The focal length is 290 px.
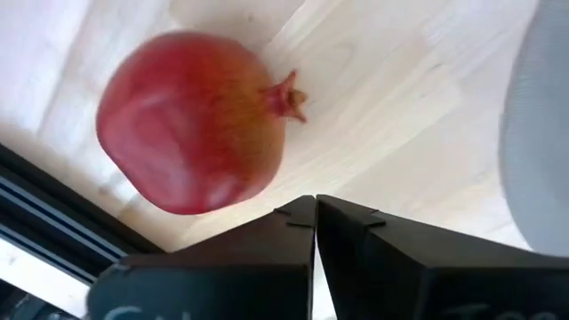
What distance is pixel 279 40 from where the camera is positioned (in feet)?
0.469

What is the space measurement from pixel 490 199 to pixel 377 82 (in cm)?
10.6

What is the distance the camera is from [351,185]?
0.186 m

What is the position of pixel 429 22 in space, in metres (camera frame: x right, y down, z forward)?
(0.065, -0.064, 0.129)

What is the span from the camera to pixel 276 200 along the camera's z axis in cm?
20.3

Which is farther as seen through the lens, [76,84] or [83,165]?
[83,165]

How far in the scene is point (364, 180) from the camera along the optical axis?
0.183 metres

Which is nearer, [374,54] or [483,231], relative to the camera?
[374,54]

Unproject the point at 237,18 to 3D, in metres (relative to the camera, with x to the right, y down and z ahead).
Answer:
(-0.024, -0.071, 0.140)

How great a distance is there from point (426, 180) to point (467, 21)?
0.289 feet

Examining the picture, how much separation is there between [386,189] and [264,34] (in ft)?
0.386

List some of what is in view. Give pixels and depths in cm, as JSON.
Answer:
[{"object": "grey mat", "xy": [542, 124], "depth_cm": 14.6}]

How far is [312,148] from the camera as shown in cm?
17.5

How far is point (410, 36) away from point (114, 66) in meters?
0.160

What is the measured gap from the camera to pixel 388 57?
0.140 metres

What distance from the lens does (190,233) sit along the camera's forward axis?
23.7 centimetres

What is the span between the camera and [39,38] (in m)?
0.162

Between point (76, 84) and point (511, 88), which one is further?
point (76, 84)
